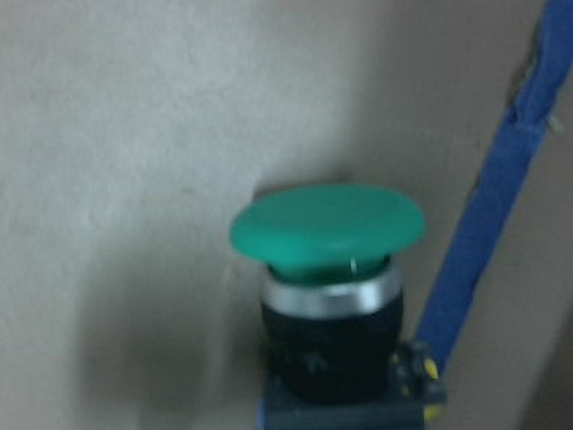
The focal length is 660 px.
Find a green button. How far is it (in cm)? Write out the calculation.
Pixel: (330, 232)
Edges: (231, 234), (421, 234)
Span in the image = 421 − 231 = 190 px
True span ≈ 3.7 cm
Depth = focal length × true span ÷ span in the image = 660 × 3.7 ÷ 190 = 12.9 cm
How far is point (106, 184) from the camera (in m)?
0.15
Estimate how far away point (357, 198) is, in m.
0.14
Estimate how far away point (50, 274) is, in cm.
16.1
